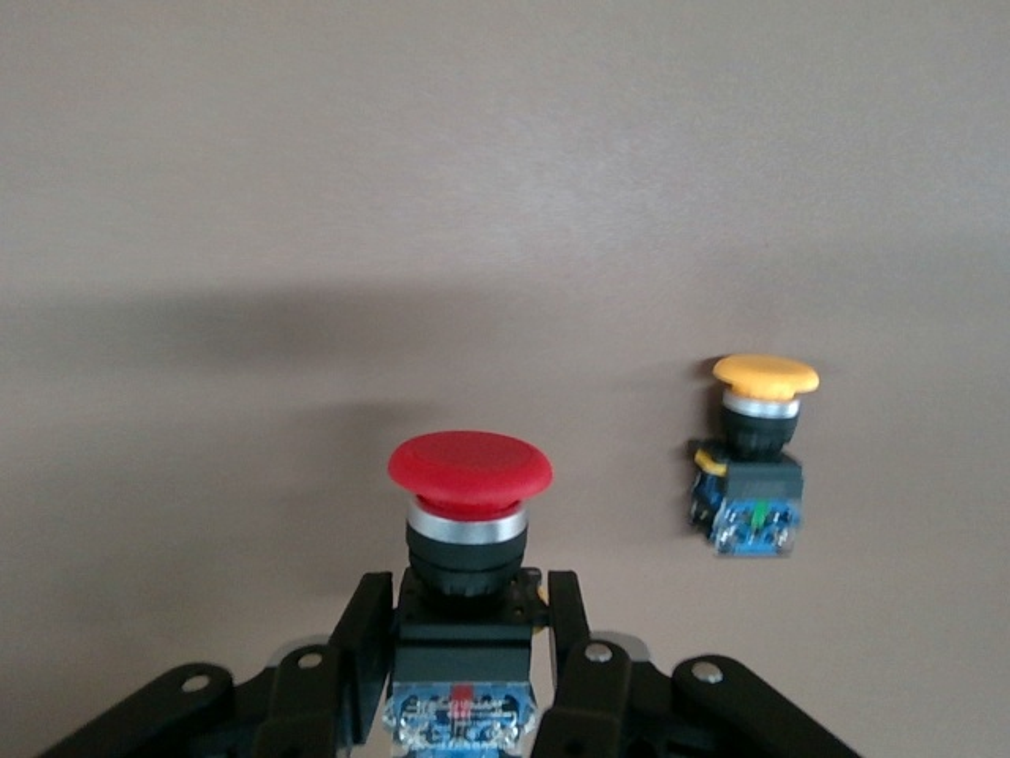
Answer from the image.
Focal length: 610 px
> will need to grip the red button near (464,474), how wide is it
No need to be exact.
roughly 4 centimeters
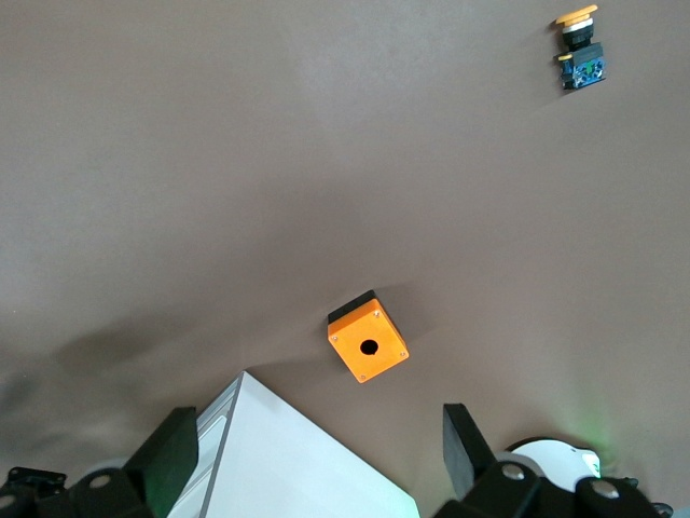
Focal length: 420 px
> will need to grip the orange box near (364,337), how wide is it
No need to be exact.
roughly 8 centimeters
